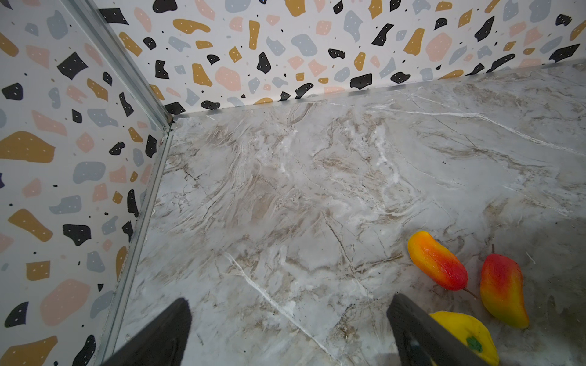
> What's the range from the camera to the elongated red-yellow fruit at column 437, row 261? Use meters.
Looks like 0.272 m.
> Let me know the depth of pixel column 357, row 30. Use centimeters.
Looks like 43.6 cm.
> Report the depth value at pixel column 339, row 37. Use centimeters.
I'd say 44.4 cm.
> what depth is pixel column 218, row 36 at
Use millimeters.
It's roughly 420 mm from the lens.
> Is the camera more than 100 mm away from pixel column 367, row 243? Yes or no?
Yes.
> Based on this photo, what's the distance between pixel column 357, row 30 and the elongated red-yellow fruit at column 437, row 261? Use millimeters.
Best guess: 443 mm.
